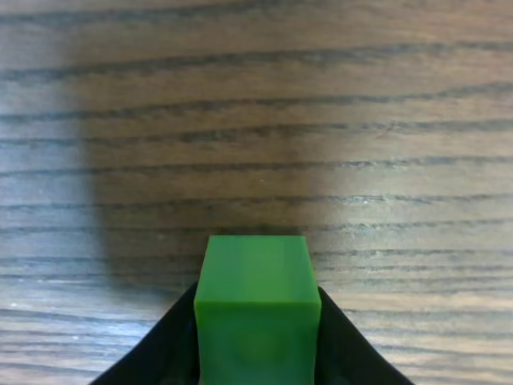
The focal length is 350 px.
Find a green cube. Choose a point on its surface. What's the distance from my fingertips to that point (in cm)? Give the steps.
Where the fingertips would meet: pixel (255, 303), depth ≈ 9.9 cm
Green cube: pixel (258, 299), depth ≈ 7.0 cm
Ahead = object depth − fingertip depth = 7.0 − 9.9 = -2.9 cm
Right of the fingertips ≈ 0.0 cm
Down from the fingertips ≈ -1.0 cm
Distance = √(ahead² + right² + down²) = √((-2.9)² + 0.0² + (-1.0)²) = 3.1 cm
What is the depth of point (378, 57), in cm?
8.5
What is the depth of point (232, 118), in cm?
8.8
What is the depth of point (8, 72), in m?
0.082
